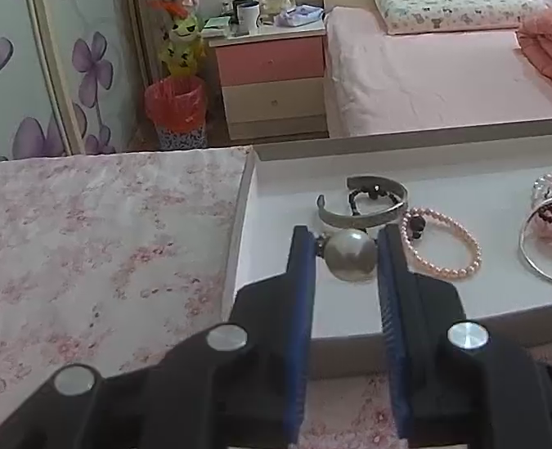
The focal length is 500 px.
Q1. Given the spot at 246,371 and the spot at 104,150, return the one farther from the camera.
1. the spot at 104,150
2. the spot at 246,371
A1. 1. the spot at 104,150

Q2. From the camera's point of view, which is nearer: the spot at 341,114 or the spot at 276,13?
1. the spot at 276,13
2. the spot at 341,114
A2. 2. the spot at 341,114

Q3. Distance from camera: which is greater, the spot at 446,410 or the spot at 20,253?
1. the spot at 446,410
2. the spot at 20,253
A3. 2. the spot at 20,253

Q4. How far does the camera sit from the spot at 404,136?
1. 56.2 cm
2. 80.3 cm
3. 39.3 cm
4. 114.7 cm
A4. 3. 39.3 cm

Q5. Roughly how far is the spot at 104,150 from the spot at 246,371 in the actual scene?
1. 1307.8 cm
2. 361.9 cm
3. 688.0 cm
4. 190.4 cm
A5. 4. 190.4 cm

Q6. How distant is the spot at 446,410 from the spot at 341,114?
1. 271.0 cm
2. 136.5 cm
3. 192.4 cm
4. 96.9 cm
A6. 2. 136.5 cm

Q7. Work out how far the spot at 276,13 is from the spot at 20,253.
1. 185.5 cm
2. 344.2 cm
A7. 1. 185.5 cm

